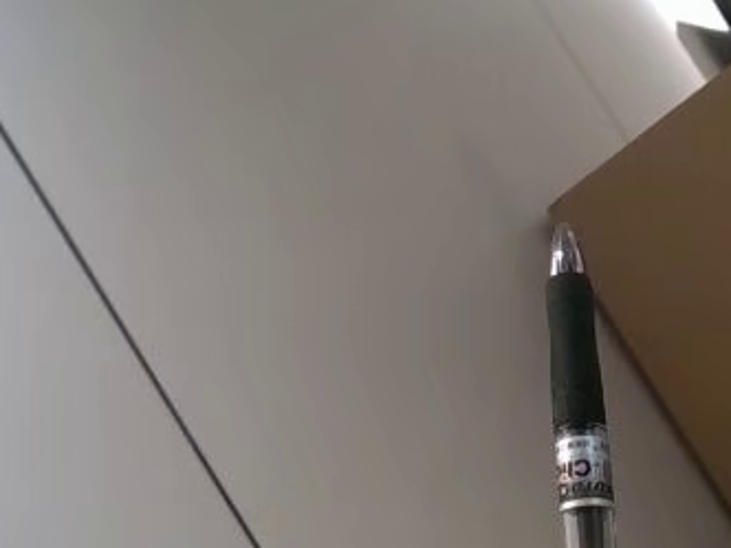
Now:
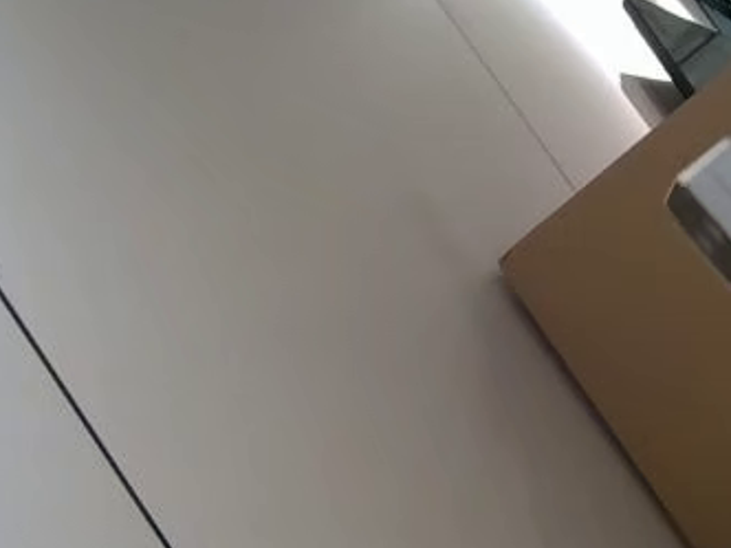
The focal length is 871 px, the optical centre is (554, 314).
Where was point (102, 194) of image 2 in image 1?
[161, 128]
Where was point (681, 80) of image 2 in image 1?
out of view
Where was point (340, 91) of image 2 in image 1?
[395, 31]
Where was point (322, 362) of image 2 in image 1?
[371, 302]
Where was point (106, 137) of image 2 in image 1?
[166, 71]
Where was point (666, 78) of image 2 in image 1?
[724, 28]
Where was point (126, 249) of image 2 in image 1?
[184, 183]
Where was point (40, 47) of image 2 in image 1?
out of view
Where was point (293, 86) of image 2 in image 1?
[350, 25]
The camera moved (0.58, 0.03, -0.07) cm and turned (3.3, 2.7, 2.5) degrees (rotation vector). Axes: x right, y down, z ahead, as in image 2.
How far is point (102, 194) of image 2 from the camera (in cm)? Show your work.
Match in image 1: (161, 128)
Lens distortion: small
With the camera's turn undone = (161, 128) rotated by (-3.3, -2.7, -2.5) degrees = (108, 195)
Parallax in x = 108 − 102 = 6 px, too small to triangulate
Estimated depth ≈ 66.4 cm
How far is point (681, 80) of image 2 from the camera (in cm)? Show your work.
Match in image 1: out of view, so can't triangulate
Estimated depth ≈ 230.4 cm
